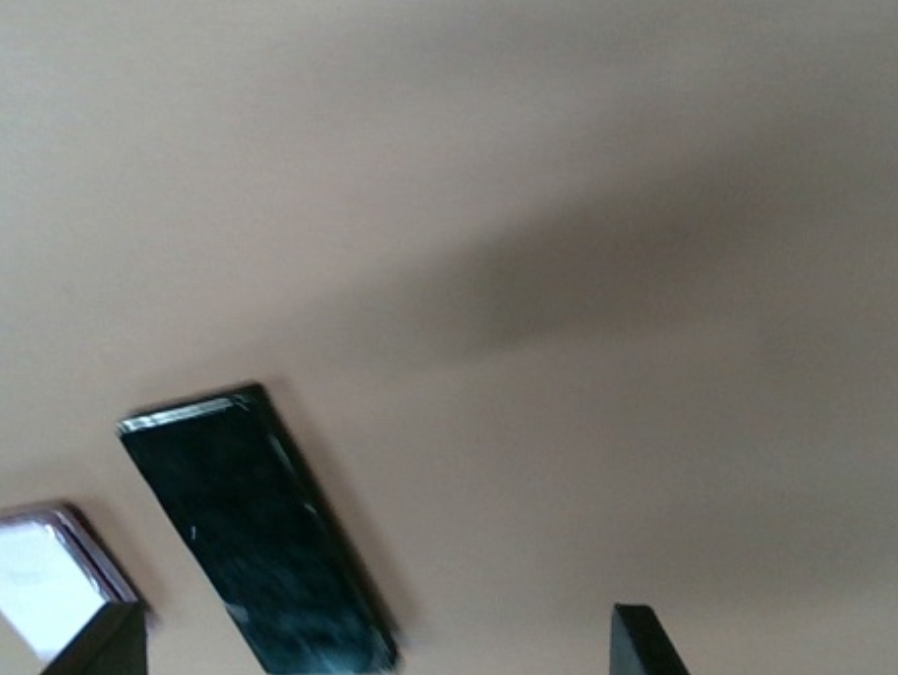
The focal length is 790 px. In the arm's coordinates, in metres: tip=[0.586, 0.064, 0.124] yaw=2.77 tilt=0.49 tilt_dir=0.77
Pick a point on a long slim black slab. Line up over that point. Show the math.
Long slim black slab: at (257, 527)
Spot straight below the gripper: (479, 313)
Offset right in the picture ≈ -0.092 m
Offset up in the picture ≈ -0.109 m
Picture right, in the arm's axes = (cos(yaw), sin(yaw)) = (cos(2.77), sin(2.77)) = (-0.932, 0.363)
Picture up, in the arm's axes = (-sin(yaw), cos(yaw)) = (-0.363, -0.932)
Move = offset right × picture right + offset up × picture up = -0.092 × (-0.932, 0.363) + (-0.109) × (-0.363, -0.932) = (0.125, 0.068) m
Goal = tip + move = (0.586, 0.064) + (0.125, 0.068) = (0.711, 0.132) m
Length of the move = √(0.125² + 0.068²) = 0.142 m
Already lined up (within 0.02 m)? 0.142 ≥ 0.02, so no
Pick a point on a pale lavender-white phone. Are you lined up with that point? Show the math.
Pale lavender-white phone: at (39, 574)
Spot straight below the gripper: (479, 313)
Offset right in the picture ≈ -0.211 m
Offset up in the picture ≈ -0.159 m
Picture right, in the arm's axes = (cos(yaw), sin(yaw)) = (cos(2.77), sin(2.77)) = (-0.932, 0.363)
Picture up, in the arm's axes = (-sin(yaw), cos(yaw)) = (-0.363, -0.932)
Move = offset right × picture right + offset up × picture up = -0.211 × (-0.932, 0.363) + (-0.159) × (-0.363, -0.932) = (0.254, 0.072) m
Goal = tip + move = (0.586, 0.064) + (0.254, 0.072) = (0.840, 0.136) m
Length of the move = √(0.254² + 0.072²) = 0.264 m
Lined up (within 0.02 m)? 0.264 ≥ 0.02, so no
